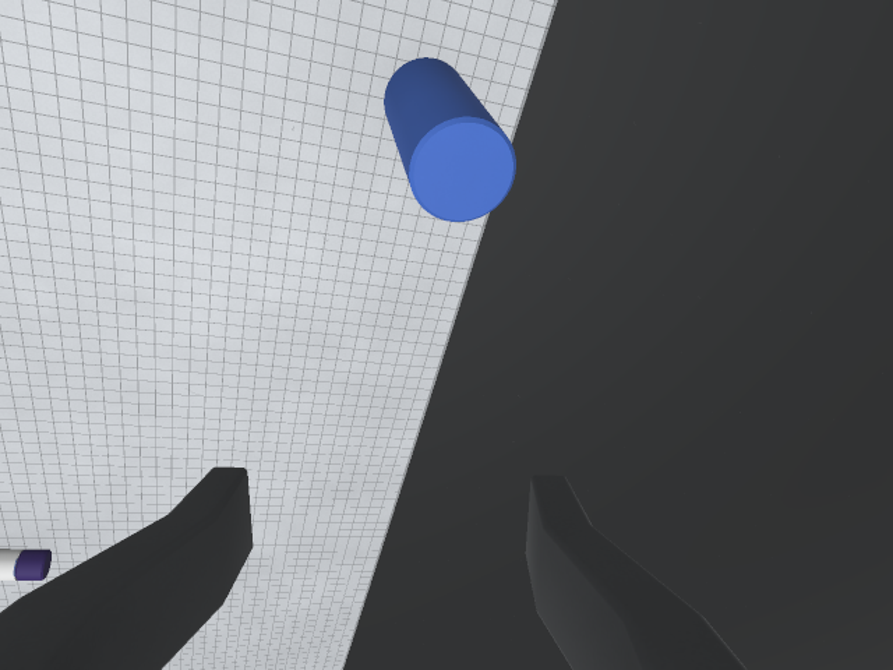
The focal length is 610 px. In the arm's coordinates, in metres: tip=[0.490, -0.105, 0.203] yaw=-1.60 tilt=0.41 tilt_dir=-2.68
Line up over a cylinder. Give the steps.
Cylinder: at (448, 141)
Spot straight below the gripper: (347, 205)
Gap right in the picture ≈ 0.031 m
Gap up in the picture ≈ 0.057 m
Picture right, in the arm's axes = (cos(yaw), sin(yaw)) = (cos(-1.60), sin(-1.60)) = (-0.029, -1.000)
Picture up, in the arm's axes = (-sin(yaw), cos(yaw)) = (1.000, -0.029)
Move = gap right × picture right + gap up × picture up = 0.031 × (-0.029, -1.000) + 0.057 × (1.000, -0.029) = (0.056, -0.033) m
Goal = tip + move = (0.490, -0.105) + (0.056, -0.033) = (0.546, -0.138) m
Length of the move = √(0.056² + (-0.033)²) = 0.065 m
Lined up before the move (within 0.02 m)? 0.065 ≥ 0.02, so no
